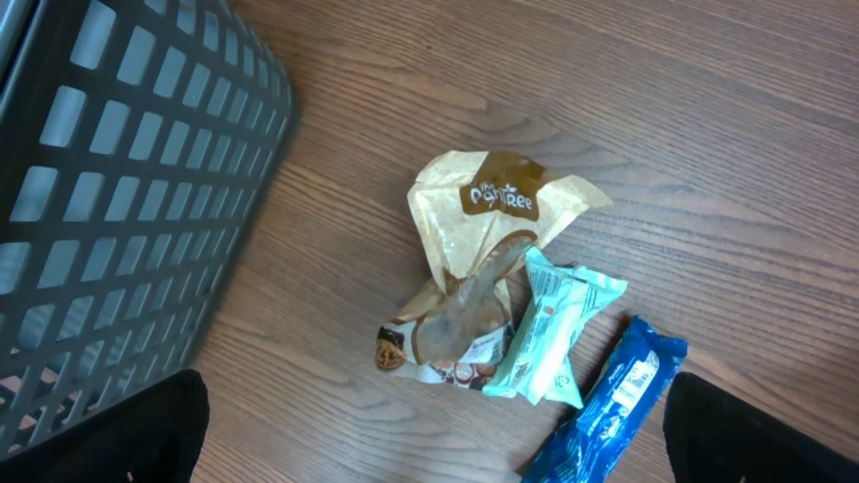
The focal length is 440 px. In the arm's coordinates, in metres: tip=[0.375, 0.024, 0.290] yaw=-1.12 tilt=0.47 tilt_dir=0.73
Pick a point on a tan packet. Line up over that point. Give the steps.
Tan packet: at (493, 205)
Spot straight below the gripper: (471, 289)
Gap right in the image ≈ 0.015 m
Gap up in the image ≈ 0.061 m
Image right, in the arm's axes = (cos(yaw), sin(yaw)) = (cos(-1.12), sin(-1.12)) = (0.436, -0.900)
Image up, in the arm's axes = (-sin(yaw), cos(yaw)) = (0.900, 0.436)
Move = gap right · image right + gap up · image up = 0.015 · (0.436, -0.900) + 0.061 · (0.900, 0.436) = (0.061, 0.013) m
New position = tip + move = (0.375, 0.024) + (0.061, 0.013) = (0.436, 0.037) m
Length of the move = √(0.061² + 0.013²) = 0.062 m
Lined up to begin with (within 0.02 m)? 0.062 ≥ 0.02, so no
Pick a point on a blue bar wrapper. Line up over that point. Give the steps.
Blue bar wrapper: at (580, 455)
Spot straight below the gripper: (471, 289)
Gap right in the image ≈ 0.084 m
Gap up in the image ≈ -0.132 m
Image right, in the arm's axes = (cos(yaw), sin(yaw)) = (cos(-1.12), sin(-1.12)) = (0.436, -0.900)
Image up, in the arm's axes = (-sin(yaw), cos(yaw)) = (0.900, 0.436)
Move = gap right · image right + gap up · image up = 0.084 · (0.436, -0.900) + (-0.132) · (0.900, 0.436) = (-0.082, -0.133) m
New position = tip + move = (0.375, 0.024) + (-0.082, -0.133) = (0.293, -0.109) m
Length of the move = √((-0.082)² + (-0.133)²) = 0.156 m
Lined up to begin with (within 0.02 m)? 0.156 ≥ 0.02, so no
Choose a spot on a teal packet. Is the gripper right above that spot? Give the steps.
Teal packet: at (573, 290)
Spot straight below the gripper: (471, 289)
Gap right in the image ≈ 0.077 m
Gap up in the image ≈ -0.003 m
Image right, in the arm's axes = (cos(yaw), sin(yaw)) = (cos(-1.12), sin(-1.12)) = (0.436, -0.900)
Image up, in the arm's axes = (-sin(yaw), cos(yaw)) = (0.900, 0.436)
Move = gap right · image right + gap up · image up = 0.077 · (0.436, -0.900) + (-0.003) · (0.900, 0.436) = (0.031, -0.071) m
New position = tip + move = (0.375, 0.024) + (0.031, -0.071) = (0.406, -0.047) m
Length of the move = √(0.031² + (-0.071)²) = 0.077 m
Lined up (within 0.02 m)? 0.077 ≥ 0.02, so no
